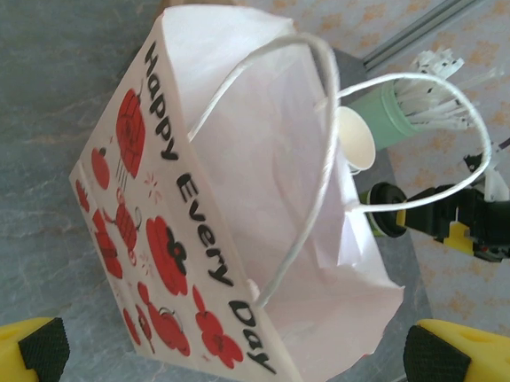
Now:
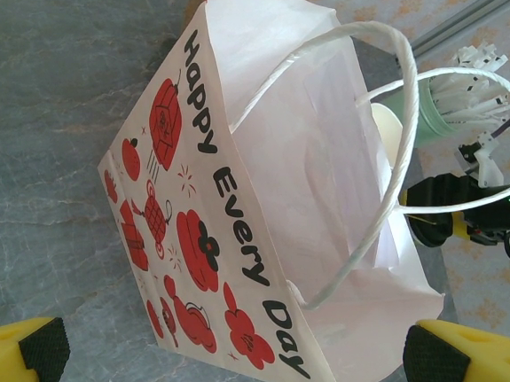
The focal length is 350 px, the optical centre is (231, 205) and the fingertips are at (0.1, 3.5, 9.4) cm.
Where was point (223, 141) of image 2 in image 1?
[183, 148]
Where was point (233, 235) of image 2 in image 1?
[198, 239]
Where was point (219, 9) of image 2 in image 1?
[176, 21]
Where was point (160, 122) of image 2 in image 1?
[126, 131]
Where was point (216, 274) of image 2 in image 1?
[185, 278]
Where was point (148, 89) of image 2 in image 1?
[113, 99]
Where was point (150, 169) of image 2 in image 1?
[119, 177]
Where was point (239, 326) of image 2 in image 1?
[209, 328]
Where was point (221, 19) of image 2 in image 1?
[178, 30]
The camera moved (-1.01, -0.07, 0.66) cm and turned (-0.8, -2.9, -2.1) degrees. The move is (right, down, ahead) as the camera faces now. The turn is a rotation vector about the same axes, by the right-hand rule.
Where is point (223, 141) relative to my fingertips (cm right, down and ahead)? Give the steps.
Match in image 1: (183, 148)
Lens distortion: small
Without the rotation = (183, 148) rotated by (0.8, 2.9, 2.1) degrees = (203, 142)
Shift in x = 203 - 223 = -20 px
Pixels from centre = 203 - 231 = -28 px
Depth = (focal length * move right - pixels from centre * move ahead) / shift = (350 * (-1.01) - (-28) * 0.66) / (-20) = (-353.5 - (-18.48)) / (-20) = -335.02 / (-20) = 16.8 cm
Right of the camera = (x - centre x) * depth / focal length = (223 - 231) * 16.8 / 350 = -0.4 cm
Down from the camera = (y - centre y) * depth / focal length = (141 - 205) * 16.8 / 350 = -3.1 cm
From the fingertips = (right, down, depth) - fingertips = (-0.4, -3.1, 16.8) - (0.1, 3.5, 9.4) = (-0.5, -6.6, 7.4) cm
Would closing now pinch that exact spot? no
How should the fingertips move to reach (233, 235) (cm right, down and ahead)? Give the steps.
Match in image 1: (198, 239)
Lens distortion: small
Without the rotation = (198, 239) rotated by (0.8, 2.9, 2.1) degrees = (215, 233)
Shift in x = 215 - 233 = -18 px
Pixels from centre = 215 - 231 = -16 px
Depth = (focal length * move right - pixels from centre * move ahead) / shift = (350 * (-1.01) - (-16) * 0.66) / (-18) = (-353.5 - (-10.56)) / (-18) = -342.94 / (-18) = 19.1 cm
Right of the camera = (x - centre x) * depth / focal length = (233 - 231) * 19.1 / 350 = 0.1 cm
Down from the camera = (y - centre y) * depth / focal length = (235 - 205) * 19.1 / 350 = 1.6 cm
From the fingertips = (right, down, depth) - fingertips = (0.1, 1.6, 19.1) - (0.1, 3.5, 9.4) = (0.0, -1.9, 9.7) cm
Would closing now pinch that exact spot? no
